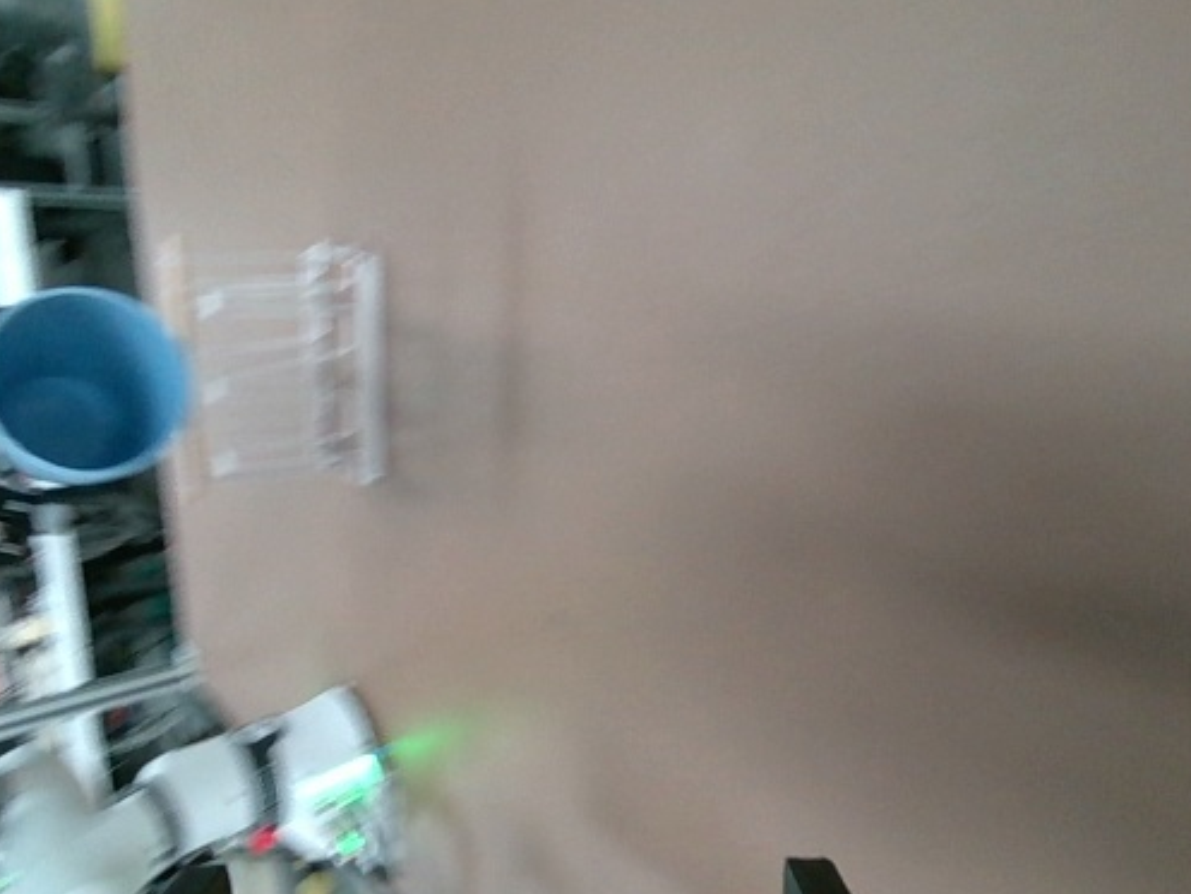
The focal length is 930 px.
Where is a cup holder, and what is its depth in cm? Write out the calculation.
Position in the image: (286, 366)
Opposite edges: (270, 253), (276, 474)
Span in pixels = √((276 - 270)² + (474 - 253)²) = 221 px
Real span ≈ 27.2 cm
Distance = focal length × real span / span in pixels = 930 × 27.2 / 221 = 114.5 cm
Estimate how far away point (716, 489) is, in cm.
63.9
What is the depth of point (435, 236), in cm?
85.2
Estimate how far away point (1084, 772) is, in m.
0.476
